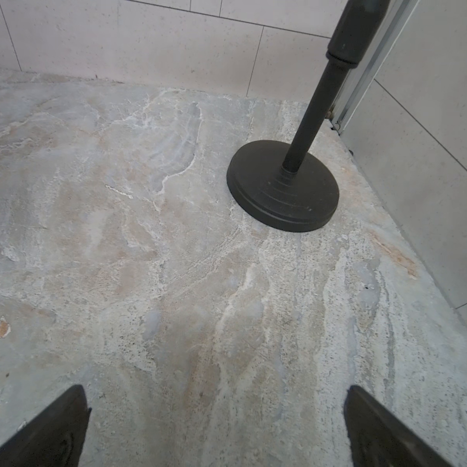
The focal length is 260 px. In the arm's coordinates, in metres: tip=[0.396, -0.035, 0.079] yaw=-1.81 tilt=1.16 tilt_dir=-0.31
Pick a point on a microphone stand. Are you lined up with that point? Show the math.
Microphone stand: pixel (283, 190)
Spot straight below the gripper: (193, 427)
Offset right in the image ≈ 0.072 m
Offset up in the image ≈ 0.173 m
Image right, in the arm's axes = (cos(yaw), sin(yaw)) = (cos(-1.81), sin(-1.81)) = (-0.237, -0.972)
Image up, in the arm's axes = (-sin(yaw), cos(yaw)) = (0.972, -0.237)
Move = offset right × image right + offset up × image up = 0.072 × (-0.237, -0.972) + 0.173 × (0.972, -0.237) = (0.151, -0.111) m
Target = tip + move = (0.396, -0.035) + (0.151, -0.111) = (0.547, -0.146) m
Distance to move = √(0.151² + (-0.111)²) = 0.187 m
Lined up (within 0.02 m)? 0.187 ≥ 0.02, so no
